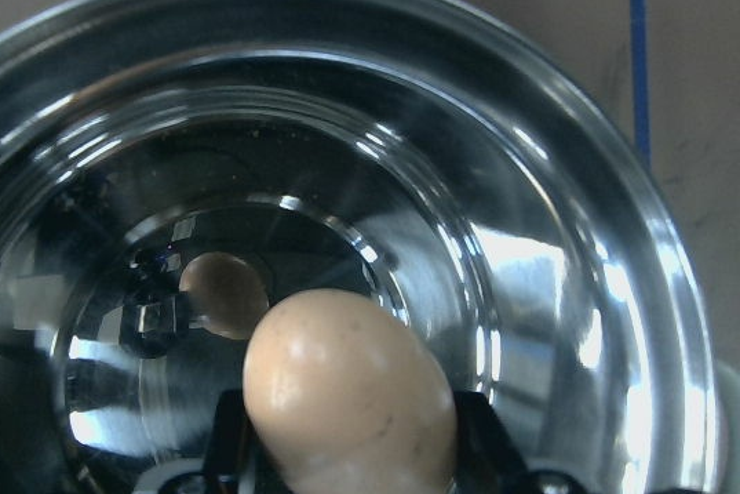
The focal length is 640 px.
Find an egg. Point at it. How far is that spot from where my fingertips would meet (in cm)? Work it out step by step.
Where the fingertips would meet: pixel (352, 427), depth ~ 16.0 cm
Egg: pixel (349, 403), depth ~ 13.2 cm
Ahead = object depth - fingertip depth = 13.2 - 16.0 = -2.8 cm
Right of the fingertips ~ -0.3 cm
Down from the fingertips ~ -1.5 cm
Distance = sqrt(ahead**2 + right**2 + down**2) = sqrt((-2.8)**2 + (-0.3)**2 + (-1.5)**2) = 3.2 cm
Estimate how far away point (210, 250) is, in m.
0.24
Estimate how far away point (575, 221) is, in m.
0.19
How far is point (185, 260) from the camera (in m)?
0.24
